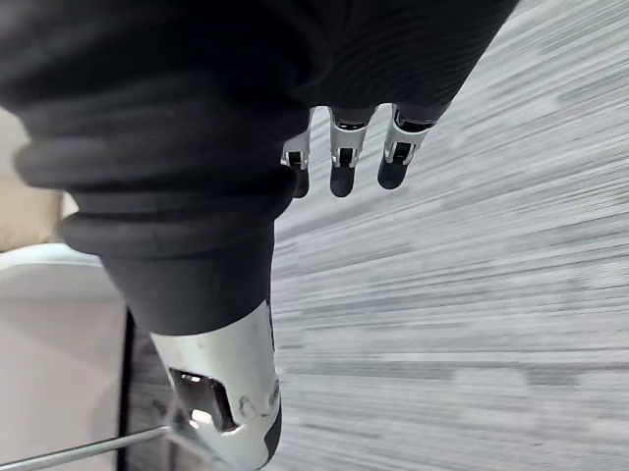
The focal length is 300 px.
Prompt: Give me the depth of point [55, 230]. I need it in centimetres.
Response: about 108.8 centimetres

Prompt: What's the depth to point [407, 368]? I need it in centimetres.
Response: about 64.4 centimetres

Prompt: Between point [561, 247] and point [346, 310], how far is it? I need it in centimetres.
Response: about 45.5 centimetres

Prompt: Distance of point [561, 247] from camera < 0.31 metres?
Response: no

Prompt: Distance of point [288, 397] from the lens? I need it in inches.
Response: about 34.0 inches

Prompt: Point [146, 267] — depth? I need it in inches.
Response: about 2.5 inches

